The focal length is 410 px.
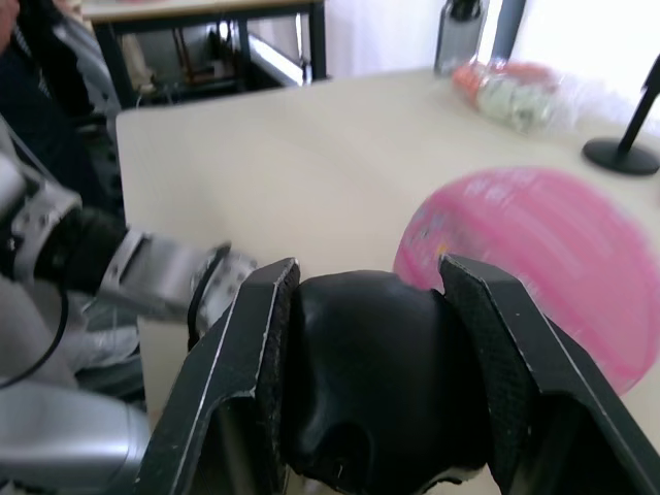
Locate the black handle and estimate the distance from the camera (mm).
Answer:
(371,383), 69 mm

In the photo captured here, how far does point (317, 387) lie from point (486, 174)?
25.8 centimetres

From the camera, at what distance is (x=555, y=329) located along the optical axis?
6.3 centimetres

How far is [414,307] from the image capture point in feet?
0.266

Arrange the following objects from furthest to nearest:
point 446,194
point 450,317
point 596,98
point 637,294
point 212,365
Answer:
1. point 596,98
2. point 446,194
3. point 637,294
4. point 450,317
5. point 212,365

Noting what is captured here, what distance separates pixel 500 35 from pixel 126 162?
946 mm

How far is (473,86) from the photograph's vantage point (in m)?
0.731

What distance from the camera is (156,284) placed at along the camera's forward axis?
30.2cm

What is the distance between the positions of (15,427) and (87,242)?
262mm

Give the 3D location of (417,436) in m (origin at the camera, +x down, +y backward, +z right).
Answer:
(0.032, -0.065, 0.014)

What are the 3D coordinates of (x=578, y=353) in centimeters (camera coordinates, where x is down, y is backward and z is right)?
(1.7, -6.1, 3.8)

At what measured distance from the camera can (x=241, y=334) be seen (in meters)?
0.066

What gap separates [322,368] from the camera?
7.1 cm

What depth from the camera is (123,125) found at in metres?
0.747

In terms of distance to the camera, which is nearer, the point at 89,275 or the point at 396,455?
the point at 396,455

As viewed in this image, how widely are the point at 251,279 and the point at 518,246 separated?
206 mm

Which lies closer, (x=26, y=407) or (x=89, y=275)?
(x=89, y=275)

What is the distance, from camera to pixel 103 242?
287 millimetres
